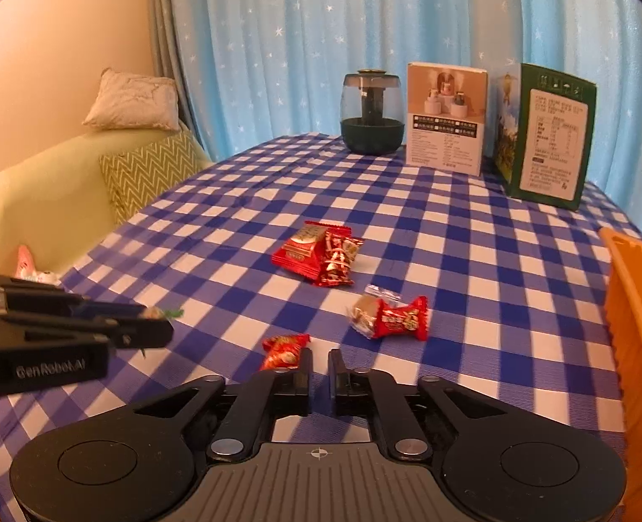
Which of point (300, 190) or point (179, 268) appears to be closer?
point (179, 268)

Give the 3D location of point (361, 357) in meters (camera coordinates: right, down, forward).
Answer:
(0.027, 0.062, 0.197)

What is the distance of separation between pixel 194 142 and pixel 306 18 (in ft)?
2.507

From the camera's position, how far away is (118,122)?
1.006 metres

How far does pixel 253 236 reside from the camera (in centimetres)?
33.6

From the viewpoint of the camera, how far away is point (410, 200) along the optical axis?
15.04 inches

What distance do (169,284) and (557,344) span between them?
339mm

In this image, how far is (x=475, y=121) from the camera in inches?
16.71

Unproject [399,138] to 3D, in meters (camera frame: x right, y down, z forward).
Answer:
(0.150, -0.237, 0.561)

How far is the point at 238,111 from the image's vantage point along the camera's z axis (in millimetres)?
1154

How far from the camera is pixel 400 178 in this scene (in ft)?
1.483

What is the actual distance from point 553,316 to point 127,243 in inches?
18.45

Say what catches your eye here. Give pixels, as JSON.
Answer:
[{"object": "red candy", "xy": [284, 352]}]

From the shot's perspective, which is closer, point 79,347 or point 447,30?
point 79,347

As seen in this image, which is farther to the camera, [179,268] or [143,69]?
[143,69]

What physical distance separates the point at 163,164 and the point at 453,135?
1039mm

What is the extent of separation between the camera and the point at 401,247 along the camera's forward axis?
299 millimetres

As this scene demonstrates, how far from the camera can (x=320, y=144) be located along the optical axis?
664 mm
